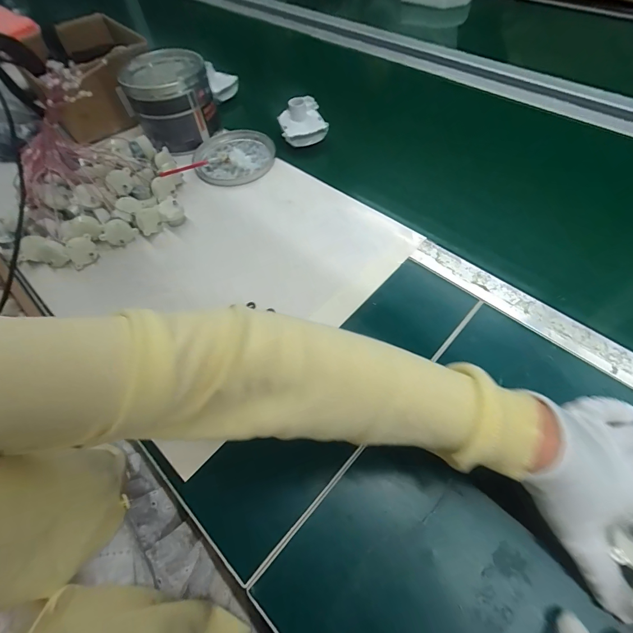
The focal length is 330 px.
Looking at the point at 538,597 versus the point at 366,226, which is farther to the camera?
the point at 366,226

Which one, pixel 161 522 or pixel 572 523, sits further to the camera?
pixel 161 522

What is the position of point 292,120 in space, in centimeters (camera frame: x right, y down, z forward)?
(-4.0, -31.9, 53.8)

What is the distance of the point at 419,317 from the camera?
0.365 m

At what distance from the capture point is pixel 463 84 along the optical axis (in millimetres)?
628

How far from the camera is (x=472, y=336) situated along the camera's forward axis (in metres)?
0.349

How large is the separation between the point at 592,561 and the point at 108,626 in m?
0.316

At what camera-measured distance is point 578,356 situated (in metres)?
0.333

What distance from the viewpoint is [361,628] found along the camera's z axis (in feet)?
0.772

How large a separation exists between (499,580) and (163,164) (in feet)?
1.954

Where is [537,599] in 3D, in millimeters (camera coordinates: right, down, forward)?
(157, 201, 234)

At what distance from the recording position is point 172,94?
1.539 ft

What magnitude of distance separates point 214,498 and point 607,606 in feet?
0.967

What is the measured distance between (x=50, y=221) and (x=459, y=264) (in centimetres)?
52.5

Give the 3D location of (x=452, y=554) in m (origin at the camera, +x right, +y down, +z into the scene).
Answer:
(0.103, 0.181, 0.250)

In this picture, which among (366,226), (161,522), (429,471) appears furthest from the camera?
(366,226)

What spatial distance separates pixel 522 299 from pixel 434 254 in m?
0.111

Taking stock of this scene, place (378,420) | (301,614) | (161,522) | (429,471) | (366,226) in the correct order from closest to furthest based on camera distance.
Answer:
(378,420)
(301,614)
(429,471)
(161,522)
(366,226)

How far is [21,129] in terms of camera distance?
536 mm

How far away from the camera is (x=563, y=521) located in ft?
0.741

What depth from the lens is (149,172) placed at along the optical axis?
1.611 ft

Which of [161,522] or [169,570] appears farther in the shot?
[161,522]

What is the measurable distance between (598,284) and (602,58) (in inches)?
24.07
